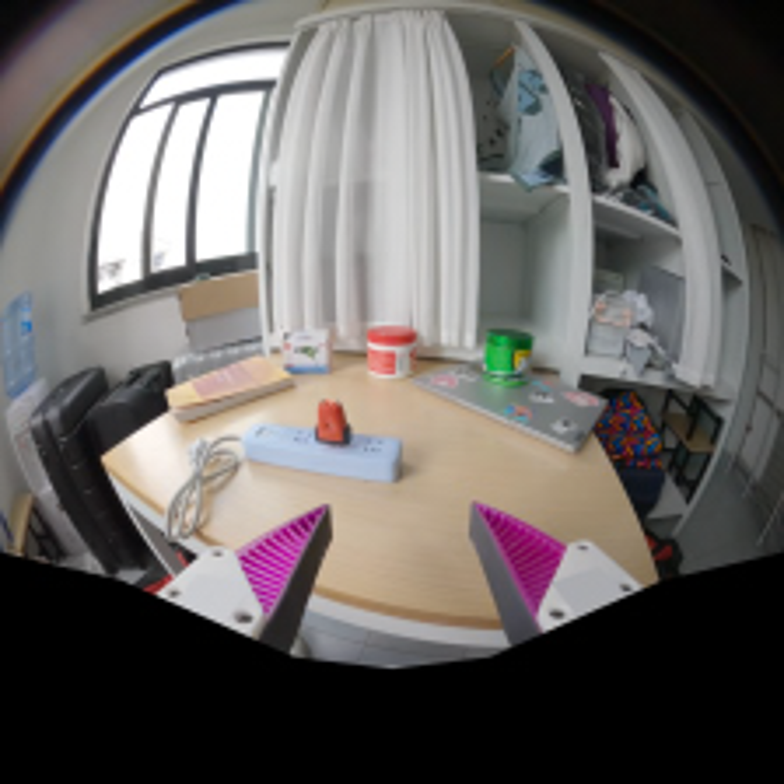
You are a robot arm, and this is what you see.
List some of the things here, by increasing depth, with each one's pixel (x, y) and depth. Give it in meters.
- red plug: [330, 425]; 0.307 m
- white power strip: [369, 456]; 0.309 m
- gray laptop: [561, 414]; 0.415 m
- book: [201, 397]; 0.456 m
- green container: [505, 358]; 0.508 m
- white jar with red lid: [390, 348]; 0.570 m
- small white box: [309, 351]; 0.618 m
- colorful bag: [624, 428]; 0.706 m
- cardboard box: [225, 309]; 0.889 m

